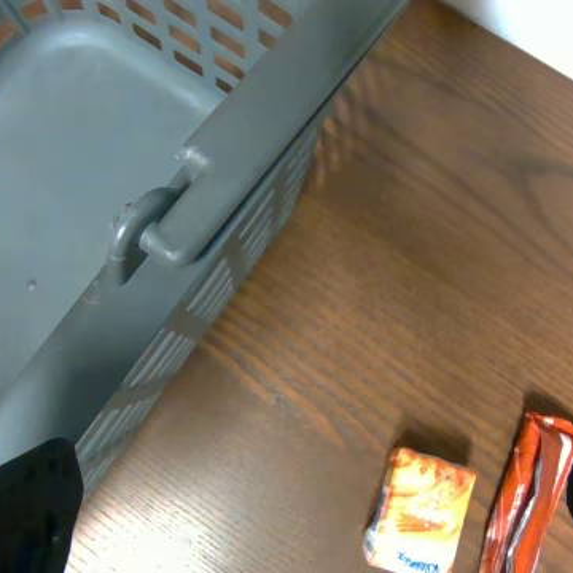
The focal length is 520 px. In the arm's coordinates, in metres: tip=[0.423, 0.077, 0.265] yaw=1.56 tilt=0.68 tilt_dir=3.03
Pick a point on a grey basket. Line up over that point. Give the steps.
Grey basket: pixel (7, 112)
Going straight down, the gripper lands at: (285, 422)
Offset right in the picture: about -0.216 m
Offset up in the picture: about 0.224 m
Picture right, in the arm's axes = (cos(yaw), sin(yaw)) = (cos(1.56), sin(1.56)) = (0.011, 1.000)
Picture up, in the arm's axes = (-sin(yaw), cos(yaw)) = (-1.000, 0.011)
Move = offset right * picture right + offset up * picture up = -0.216 * (0.011, 1.000) + 0.224 * (-1.000, 0.011) = (-0.226, -0.214) m
Goal = tip + move = (0.423, 0.077) + (-0.226, -0.214) = (0.197, -0.137) m
Length of the move = sqrt((-0.226)^2 + (-0.214)^2) = 0.311 m
Lined up already (within 0.02 m)? 0.311 >= 0.02, so no
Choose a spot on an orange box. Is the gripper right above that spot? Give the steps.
Orange box: pixel (414, 532)
Going straight down, the gripper lands at: (285, 422)
Offset right in the picture: about 0.083 m
Offset up in the picture: about -0.065 m
Picture right, in the arm's axes = (cos(yaw), sin(yaw)) = (cos(1.56), sin(1.56)) = (0.011, 1.000)
Picture up, in the arm's axes = (-sin(yaw), cos(yaw)) = (-1.000, 0.011)
Move = offset right * picture right + offset up * picture up = 0.083 * (0.011, 1.000) + (-0.065) * (-1.000, 0.011) = (0.066, 0.082) m
Goal = tip + move = (0.423, 0.077) + (0.066, 0.082) = (0.489, 0.159) m
Length of the move = sqrt(0.066^2 + 0.082^2) = 0.105 m
Lined up (within 0.02 m)? 0.105 >= 0.02, so no
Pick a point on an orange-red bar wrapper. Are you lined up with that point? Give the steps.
Orange-red bar wrapper: pixel (551, 440)
Going straight down, the gripper lands at: (285, 422)
Offset right in the picture: about 0.181 m
Offset up in the picture: about -0.009 m
Picture right, in the arm's axes = (cos(yaw), sin(yaw)) = (cos(1.56), sin(1.56)) = (0.011, 1.000)
Picture up, in the arm's axes = (-sin(yaw), cos(yaw)) = (-1.000, 0.011)
Move = offset right * picture right + offset up * picture up = 0.181 * (0.011, 1.000) + (-0.009) * (-1.000, 0.011) = (0.011, 0.181) m
Goal = tip + move = (0.423, 0.077) + (0.011, 0.181) = (0.434, 0.258) m
Length of the move = sqrt(0.011^2 + 0.181^2) = 0.181 m
Lined up (within 0.02 m)? 0.181 >= 0.02, so no
